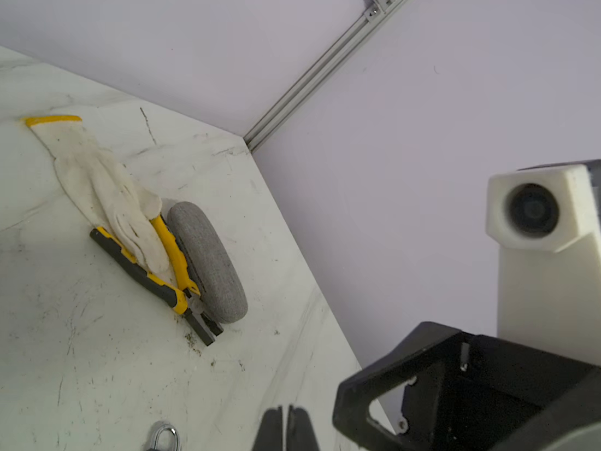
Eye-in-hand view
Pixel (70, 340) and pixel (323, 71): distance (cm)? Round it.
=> Estimated: 66 centimetres.
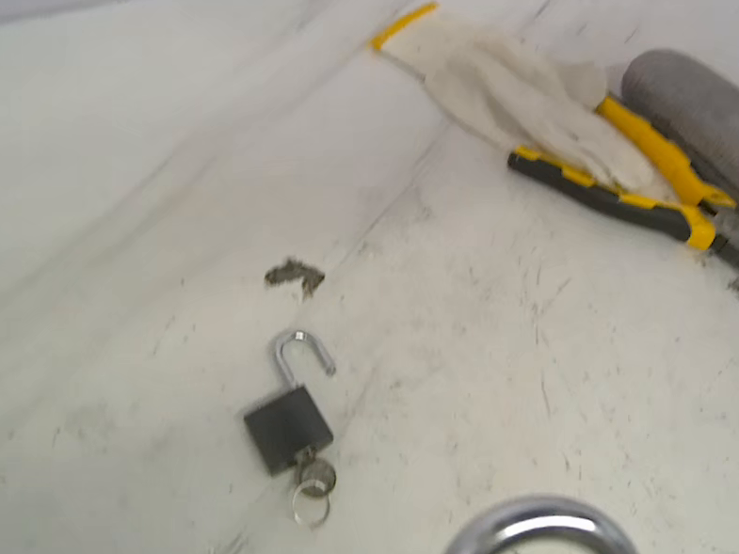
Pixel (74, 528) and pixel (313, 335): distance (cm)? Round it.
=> Estimated: 13 centimetres.
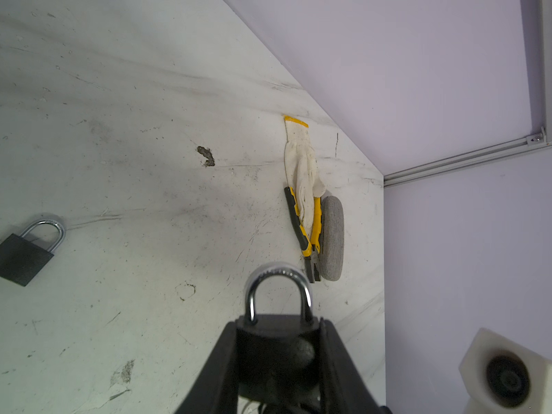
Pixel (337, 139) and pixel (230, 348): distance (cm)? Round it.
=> Estimated: 59 centimetres.
